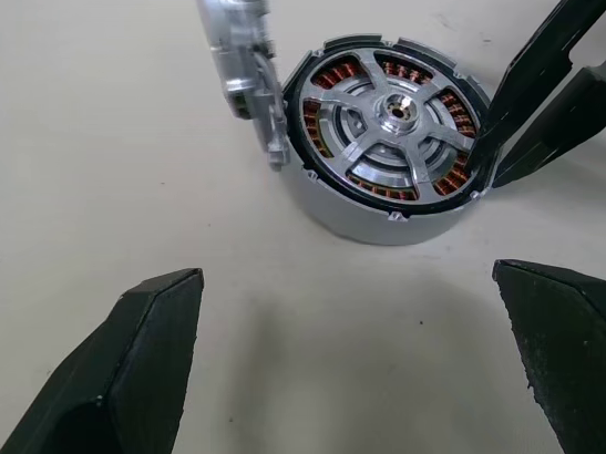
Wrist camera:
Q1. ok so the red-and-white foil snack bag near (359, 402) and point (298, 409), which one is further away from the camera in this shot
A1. no red-and-white foil snack bag visible

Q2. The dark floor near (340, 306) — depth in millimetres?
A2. no dark floor in this image

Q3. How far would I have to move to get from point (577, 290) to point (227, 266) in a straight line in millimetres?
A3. 106mm

